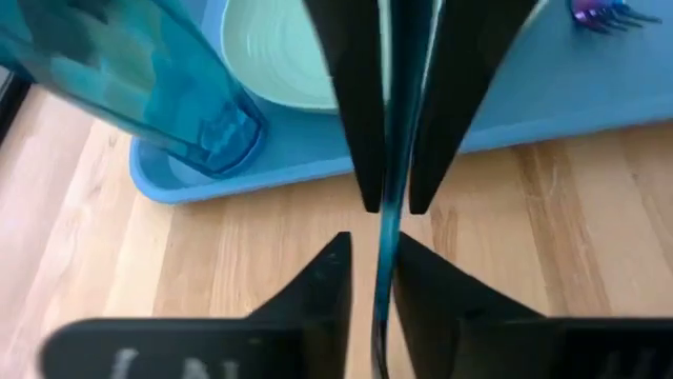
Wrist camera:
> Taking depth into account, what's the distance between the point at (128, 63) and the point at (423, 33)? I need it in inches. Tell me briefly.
The distance from the point at (128, 63) to the point at (423, 33) is 6.0 in.
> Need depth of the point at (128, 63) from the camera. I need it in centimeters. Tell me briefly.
Looking through the camera, the point at (128, 63) is about 16.0 cm away.
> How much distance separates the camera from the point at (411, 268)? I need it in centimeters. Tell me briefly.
Measured from the camera, the point at (411, 268) is 8.1 cm away.
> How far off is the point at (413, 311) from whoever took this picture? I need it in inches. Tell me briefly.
Looking through the camera, the point at (413, 311) is about 3.2 in away.
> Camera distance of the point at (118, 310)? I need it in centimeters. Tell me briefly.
Relative to the camera, the point at (118, 310) sits at a depth of 23.8 cm.
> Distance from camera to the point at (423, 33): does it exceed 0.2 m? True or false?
false
